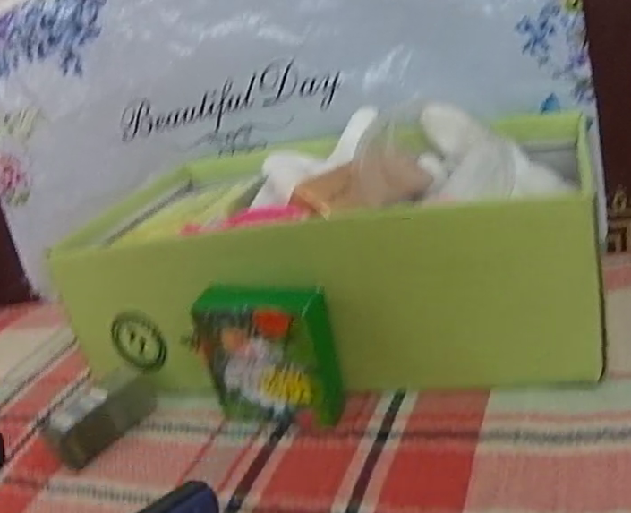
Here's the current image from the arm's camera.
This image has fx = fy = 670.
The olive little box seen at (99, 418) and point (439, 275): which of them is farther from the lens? the olive little box seen at (99, 418)
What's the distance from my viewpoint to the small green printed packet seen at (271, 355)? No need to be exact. 29 cm
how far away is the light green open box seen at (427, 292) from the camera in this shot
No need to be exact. 27 cm
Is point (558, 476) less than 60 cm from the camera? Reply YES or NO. YES
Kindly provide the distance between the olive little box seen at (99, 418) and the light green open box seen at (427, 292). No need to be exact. 17 cm
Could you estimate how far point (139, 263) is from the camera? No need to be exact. 32 cm
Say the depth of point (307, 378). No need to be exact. 28 cm
